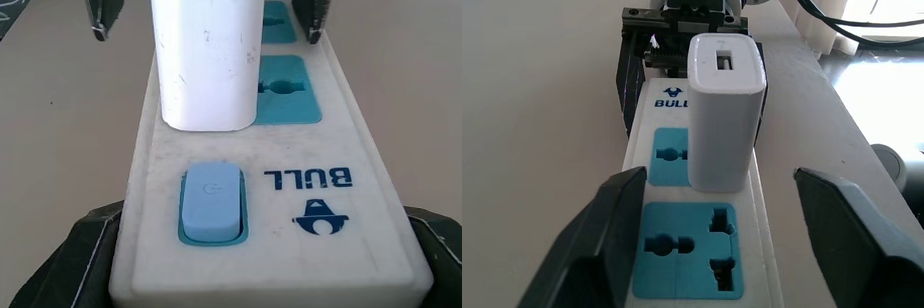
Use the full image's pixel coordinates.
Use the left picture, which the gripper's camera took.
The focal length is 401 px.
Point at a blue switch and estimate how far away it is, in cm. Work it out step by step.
Pixel: (211, 202)
Endpoints: (180, 203), (244, 203)
Span in the image = 244 − 180 = 64 px
Actual span ≈ 1.2 cm
Depth = focal length × actual span ÷ span in the image = 401 × 1.2 ÷ 64 = 7.5 cm
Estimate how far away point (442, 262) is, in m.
0.067
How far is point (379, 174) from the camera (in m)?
0.083
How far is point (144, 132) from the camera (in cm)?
9.4
